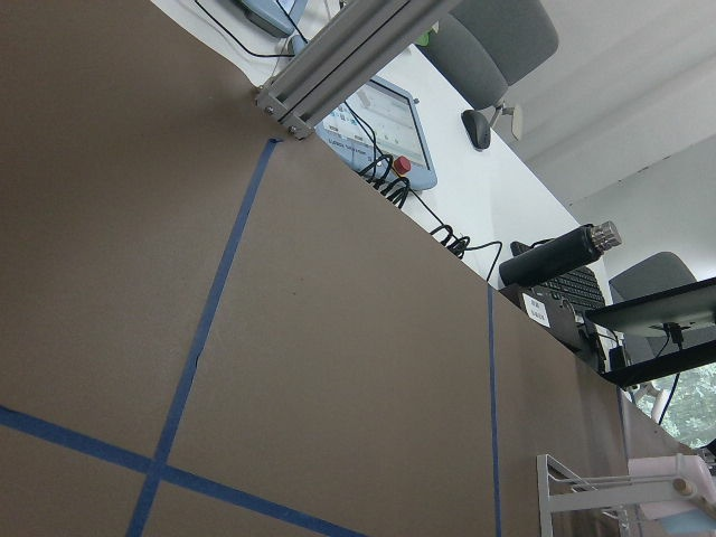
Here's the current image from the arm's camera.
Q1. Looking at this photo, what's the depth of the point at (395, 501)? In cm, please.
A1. 47.7

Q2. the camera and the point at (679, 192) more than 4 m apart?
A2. No

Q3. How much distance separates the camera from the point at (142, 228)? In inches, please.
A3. 15.8

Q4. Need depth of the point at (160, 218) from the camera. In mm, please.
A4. 417

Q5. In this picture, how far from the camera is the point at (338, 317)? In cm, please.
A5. 52.0

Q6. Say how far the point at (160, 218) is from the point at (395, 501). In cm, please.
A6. 32.4

